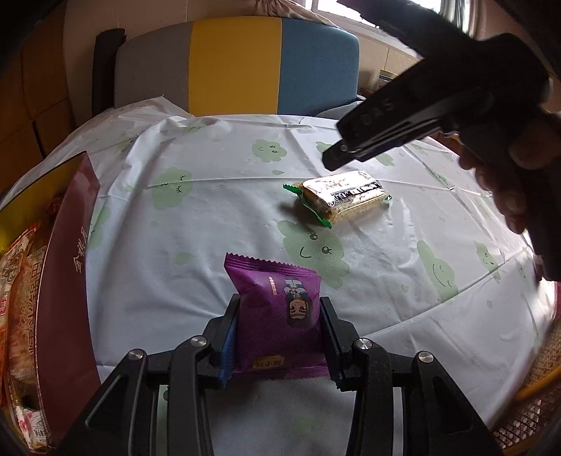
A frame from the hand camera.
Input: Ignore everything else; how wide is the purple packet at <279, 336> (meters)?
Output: It's about 0.038 m across.
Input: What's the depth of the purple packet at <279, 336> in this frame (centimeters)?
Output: It's about 8.6 cm away.
